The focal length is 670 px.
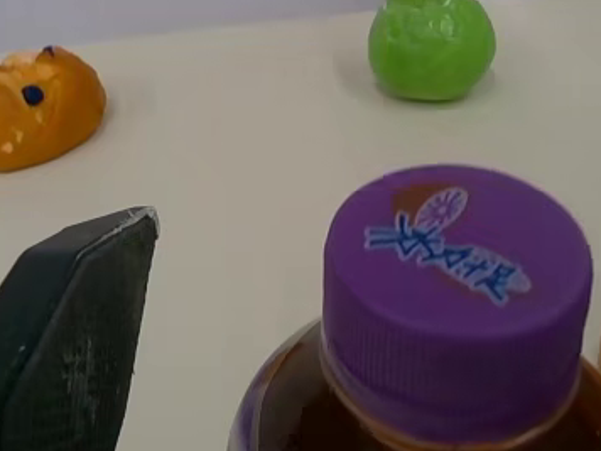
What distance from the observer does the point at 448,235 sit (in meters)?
0.072

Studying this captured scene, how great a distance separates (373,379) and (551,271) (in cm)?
2.4

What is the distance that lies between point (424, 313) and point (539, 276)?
0.018 m

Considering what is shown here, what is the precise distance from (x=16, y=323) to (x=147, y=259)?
0.033 meters

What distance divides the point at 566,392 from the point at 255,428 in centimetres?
4.0

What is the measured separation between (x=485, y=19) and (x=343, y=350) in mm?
346

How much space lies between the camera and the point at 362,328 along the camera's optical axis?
6.5 centimetres

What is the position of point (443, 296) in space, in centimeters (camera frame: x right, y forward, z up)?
(1.4, 6.5, -0.7)

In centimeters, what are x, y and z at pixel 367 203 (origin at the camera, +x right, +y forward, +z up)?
(0.7, 7.4, 0.3)

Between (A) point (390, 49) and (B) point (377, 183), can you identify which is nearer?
(B) point (377, 183)

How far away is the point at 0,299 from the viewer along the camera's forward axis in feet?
0.232

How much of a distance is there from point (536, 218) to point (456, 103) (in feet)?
1.038

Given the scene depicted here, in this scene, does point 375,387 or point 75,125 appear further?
point 75,125

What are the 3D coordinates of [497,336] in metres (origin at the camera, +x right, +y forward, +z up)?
(0.019, 0.065, -0.011)

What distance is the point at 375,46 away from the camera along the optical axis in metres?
0.381

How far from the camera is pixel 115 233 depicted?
8.6 cm

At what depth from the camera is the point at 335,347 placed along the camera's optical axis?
0.234ft

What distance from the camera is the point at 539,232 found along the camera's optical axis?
8.0 centimetres

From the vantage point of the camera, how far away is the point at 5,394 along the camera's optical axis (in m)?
0.061

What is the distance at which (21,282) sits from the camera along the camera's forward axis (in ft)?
0.239

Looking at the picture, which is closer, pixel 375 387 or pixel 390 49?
pixel 375 387
